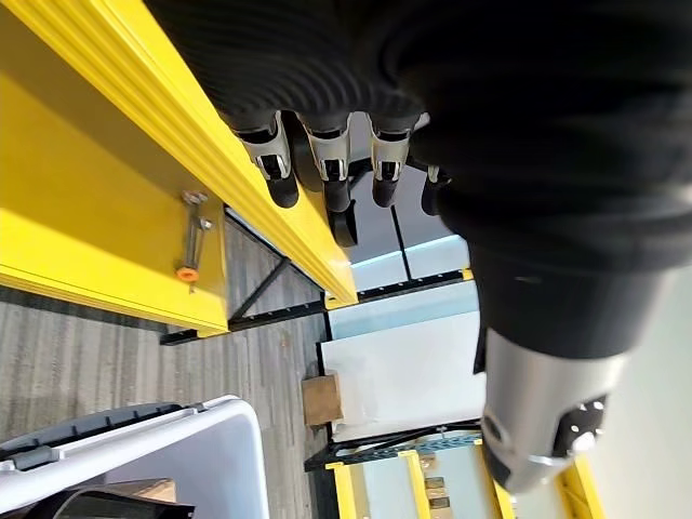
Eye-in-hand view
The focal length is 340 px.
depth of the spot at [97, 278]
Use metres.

0.516

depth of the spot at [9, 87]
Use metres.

0.464

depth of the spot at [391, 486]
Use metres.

1.496

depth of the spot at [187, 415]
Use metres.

0.309

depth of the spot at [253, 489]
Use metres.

0.401

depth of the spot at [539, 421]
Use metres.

0.069

